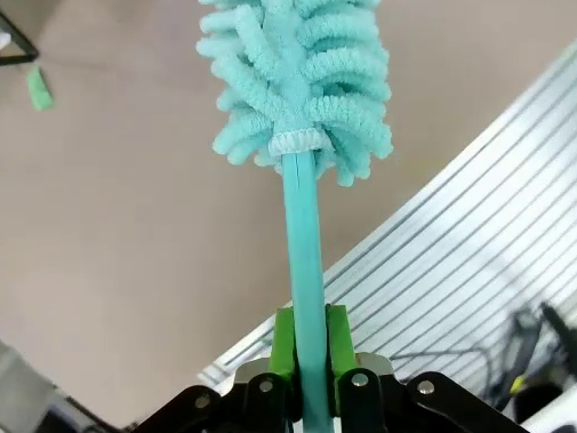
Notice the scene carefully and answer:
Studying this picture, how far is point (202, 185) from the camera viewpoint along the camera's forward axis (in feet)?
1.369

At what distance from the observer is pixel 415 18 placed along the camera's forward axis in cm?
34.7

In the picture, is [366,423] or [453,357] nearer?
[366,423]

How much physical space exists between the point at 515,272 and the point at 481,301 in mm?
73

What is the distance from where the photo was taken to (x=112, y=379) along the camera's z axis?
53.3cm

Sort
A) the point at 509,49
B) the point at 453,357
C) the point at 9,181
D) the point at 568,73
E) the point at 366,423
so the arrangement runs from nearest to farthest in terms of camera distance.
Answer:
1. the point at 366,423
2. the point at 509,49
3. the point at 9,181
4. the point at 568,73
5. the point at 453,357

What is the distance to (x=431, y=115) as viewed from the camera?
38.1cm

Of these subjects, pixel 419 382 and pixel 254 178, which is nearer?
pixel 419 382

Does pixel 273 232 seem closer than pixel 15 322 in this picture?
Yes

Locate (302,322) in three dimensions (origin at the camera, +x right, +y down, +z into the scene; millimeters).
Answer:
(4, 31, 118)

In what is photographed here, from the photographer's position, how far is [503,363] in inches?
25.24

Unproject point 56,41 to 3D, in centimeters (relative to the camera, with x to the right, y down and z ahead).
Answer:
(-24.6, -18.5, 36.4)

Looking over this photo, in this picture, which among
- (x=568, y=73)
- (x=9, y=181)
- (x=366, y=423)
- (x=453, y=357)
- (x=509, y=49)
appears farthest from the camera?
(x=453, y=357)

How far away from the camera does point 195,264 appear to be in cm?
45.2

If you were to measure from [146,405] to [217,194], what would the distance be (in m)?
0.355

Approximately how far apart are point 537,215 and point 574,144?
0.125 m

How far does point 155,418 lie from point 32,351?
583mm

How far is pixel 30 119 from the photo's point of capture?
15.60 inches

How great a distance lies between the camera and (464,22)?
0.344 metres

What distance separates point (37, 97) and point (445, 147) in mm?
433

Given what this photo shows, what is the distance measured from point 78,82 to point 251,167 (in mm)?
207

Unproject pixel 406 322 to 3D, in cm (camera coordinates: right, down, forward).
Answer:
(18.8, 17.0, 63.1)

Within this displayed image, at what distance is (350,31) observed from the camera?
0.104 meters
